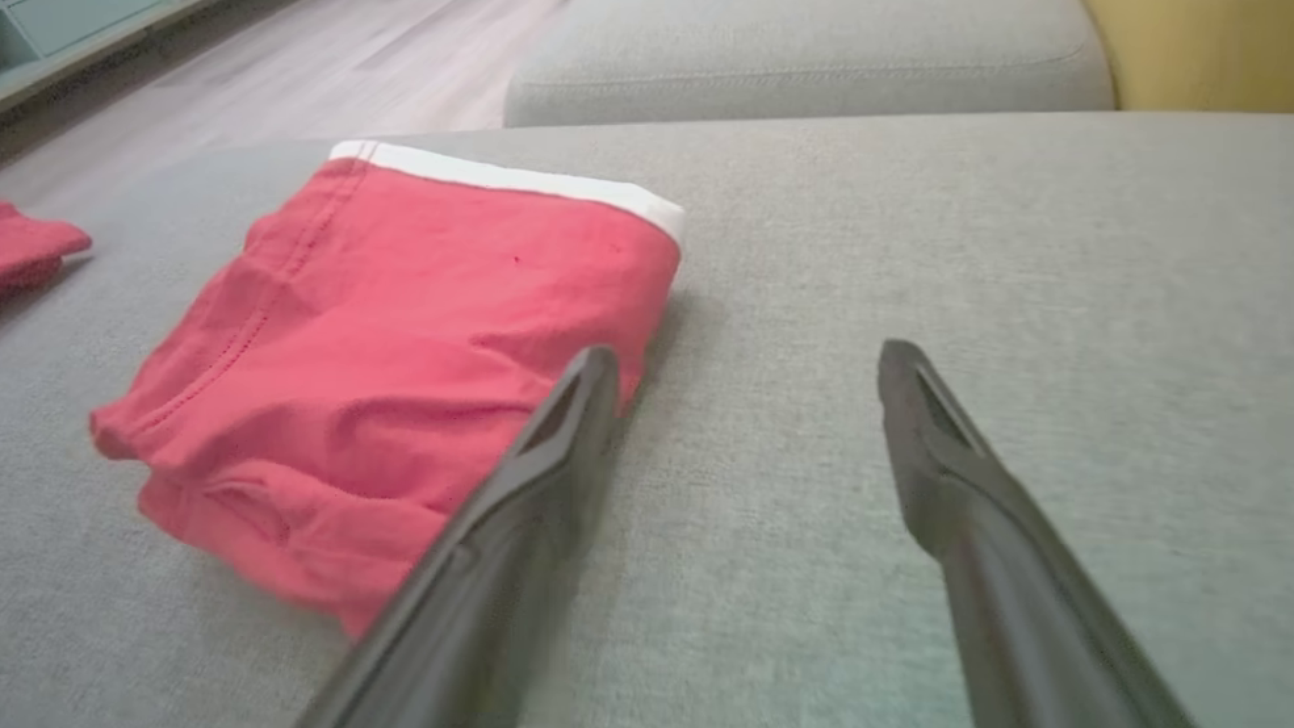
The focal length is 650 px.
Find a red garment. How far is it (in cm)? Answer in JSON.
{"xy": [344, 383], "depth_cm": 17.8}
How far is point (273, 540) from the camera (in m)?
0.17
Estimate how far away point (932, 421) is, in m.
0.09
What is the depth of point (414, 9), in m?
2.09
